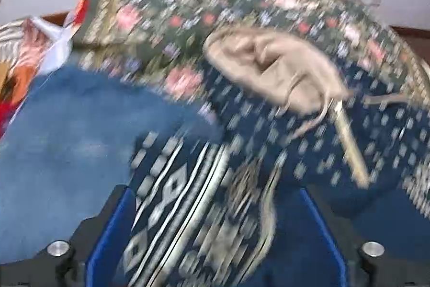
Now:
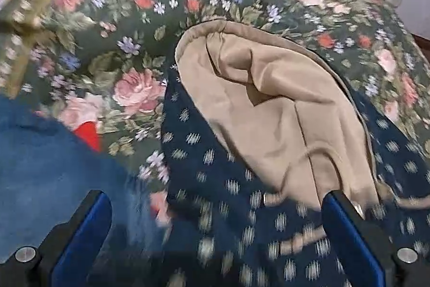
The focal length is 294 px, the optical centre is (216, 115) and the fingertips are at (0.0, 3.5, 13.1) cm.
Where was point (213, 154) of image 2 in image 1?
[241, 95]
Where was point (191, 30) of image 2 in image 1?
[211, 36]
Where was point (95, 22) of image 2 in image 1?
[145, 38]
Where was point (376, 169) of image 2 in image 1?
[344, 85]
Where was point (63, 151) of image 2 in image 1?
[152, 95]
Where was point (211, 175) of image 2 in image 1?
[242, 105]
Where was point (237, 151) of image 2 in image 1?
[254, 91]
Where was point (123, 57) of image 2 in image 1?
[168, 60]
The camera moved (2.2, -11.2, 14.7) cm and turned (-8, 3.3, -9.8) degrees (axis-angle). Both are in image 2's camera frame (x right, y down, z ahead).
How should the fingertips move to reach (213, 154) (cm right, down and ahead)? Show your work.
Match in image 1: (241, 95)
Lens distortion: small
Corrected for the turn = (241, 95) rotated by (8, -3.3, 9.8) degrees = (231, 57)
Parallax in y = 57 - 154 = -97 px
Pixels from centre = 57 - 115 = -58 px
Depth = (focal length × move down - pixels from centre × move ahead) / parallax = (294 × (-11.2) - (-58) × 14.7) / (-97) = (-3292.8 - (-852.6)) / (-97) = -2440.2 / (-97) = 25.2 cm
Right of the camera = (x - centre x) × depth / focal length = (213 - 216) × 25.2 / 294 = -0.3 cm
Down from the camera = (y - centre y) × depth / focal length = (154 - 115) × 25.2 / 294 = 3.3 cm
Offset = (right, down, depth) - fingertips = (-0.3, 3.3, 25.2) - (0.0, 3.5, 13.1) = (-0.3, -0.2, 12.1) cm
Between the fingers? no
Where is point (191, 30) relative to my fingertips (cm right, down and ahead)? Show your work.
Match in image 1: (211, 36)
Lens distortion: small
Corrected for the turn = (211, 36) rotated by (8, -3.3, 9.8) degrees = (211, -11)
Parallax in y = -11 - 30 = -41 px
Pixels from centre = -11 - 115 = -126 px
Depth = (focal length × move down - pixels from centre × move ahead) / parallax = (294 × (-11.2) - (-126) × 14.7) / (-41) = (-3292.8 - (-1852.2)) / (-41) = -1440.6 / (-41) = 35.1 cm
Right of the camera ≈ -3.1 cm
Down from the camera ≈ -10.4 cm
Offset = (right, down, depth) - fingertips = (-3.1, -10.4, 35.1) - (0.0, 3.5, 13.1) = (-3.1, -13.9, 22.0) cm
Between the fingers? no
